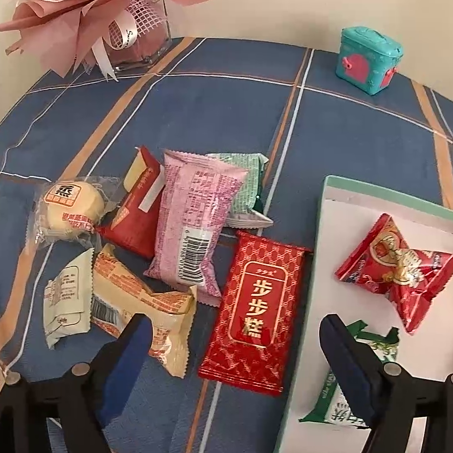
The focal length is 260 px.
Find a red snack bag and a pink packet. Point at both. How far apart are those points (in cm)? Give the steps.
Red snack bag: at (382, 265), depth: about 16.5 cm
Pink packet: at (201, 188), depth: about 15.9 cm
Difference in the image plane: about 13.8 cm
Depth difference = 16.5 - 15.9 = 0.6 cm
Distance = sqrt(difference in the image plane^2 + depth difference^2) = sqrt(13.8^2 + 0.6^2) = 13.8 cm
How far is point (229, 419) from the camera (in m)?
0.157
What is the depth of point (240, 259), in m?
0.192
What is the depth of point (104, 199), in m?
0.204
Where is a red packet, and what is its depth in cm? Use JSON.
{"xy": [132, 229], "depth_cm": 18.2}
